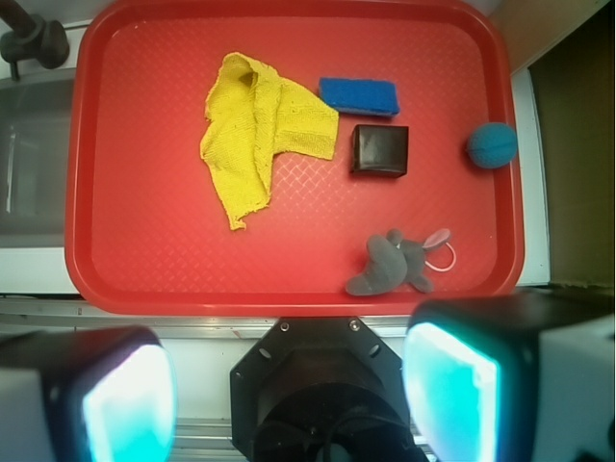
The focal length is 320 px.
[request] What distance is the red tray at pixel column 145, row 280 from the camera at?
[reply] 289 mm
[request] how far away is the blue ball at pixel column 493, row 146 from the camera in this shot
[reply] 264 mm
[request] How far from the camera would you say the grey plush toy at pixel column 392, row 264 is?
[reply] 242 mm
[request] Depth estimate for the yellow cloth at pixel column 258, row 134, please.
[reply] 272 mm
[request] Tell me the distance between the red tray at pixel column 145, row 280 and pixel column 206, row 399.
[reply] 124 mm
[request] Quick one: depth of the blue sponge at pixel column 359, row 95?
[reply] 282 mm
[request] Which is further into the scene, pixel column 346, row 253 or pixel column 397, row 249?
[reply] pixel column 346, row 253
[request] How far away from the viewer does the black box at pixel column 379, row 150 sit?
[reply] 273 mm
